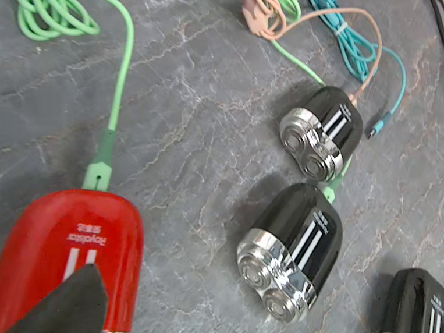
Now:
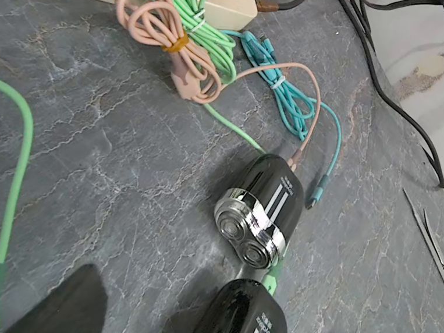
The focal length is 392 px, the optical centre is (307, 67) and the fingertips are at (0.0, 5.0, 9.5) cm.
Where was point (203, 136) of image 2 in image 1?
[270, 67]
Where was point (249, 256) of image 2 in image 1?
[309, 168]
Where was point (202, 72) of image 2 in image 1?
[269, 9]
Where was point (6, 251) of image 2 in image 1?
[115, 124]
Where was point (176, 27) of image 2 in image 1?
out of view
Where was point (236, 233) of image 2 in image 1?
[298, 146]
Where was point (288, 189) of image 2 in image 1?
[347, 116]
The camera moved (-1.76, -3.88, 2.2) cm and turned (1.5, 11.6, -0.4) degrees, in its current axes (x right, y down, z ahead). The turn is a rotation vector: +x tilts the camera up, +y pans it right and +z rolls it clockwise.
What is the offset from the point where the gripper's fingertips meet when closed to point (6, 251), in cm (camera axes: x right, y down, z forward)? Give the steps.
Same point in image 1: (115, 124)
Lens distortion: small
Corrected for the turn = (115, 124) rotated by (-1.5, -11.6, 0.4) degrees = (2, 141)
Parallax in y = 141 − 251 = -110 px
Pixels from centre = 141 − 67 = 74 px
Depth = (focal length × move down − pixels from centre × move ahead) / parallax = (392 × (-3.88) − 74 × 2.2) / (-110) = (-1520.96 − 162.8) / (-110) = -1683.76 / (-110) = 15.3 cm
Right of the camera ≈ -11.8 cm
Down from the camera ≈ 6.8 cm
Offset = (right, down, depth) − fingertips = (-11.8, 6.8, 15.3) − (0.0, 5.0, 9.5) = (-11.8, 1.8, 5.8) cm
Between the fingers? no
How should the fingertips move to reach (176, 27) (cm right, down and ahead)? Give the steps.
Same point in image 1: out of view, so can't triangulate
Depth ≈ 23.6 cm
Right of the camera = (x − centre x) × depth / focal length = (176 − 307) × 23.6 / 392 = -7.9 cm
Down from the camera = (y − centre y) × depth / focal length = (27 − 67) × 23.6 / 392 = -2.4 cm
Offset = (right, down, depth) − fingertips = (-7.9, -2.4, 23.6) − (0.0, 5.0, 9.5) = (-7.9, -7.4, 14.1) cm
Between the fingers? no
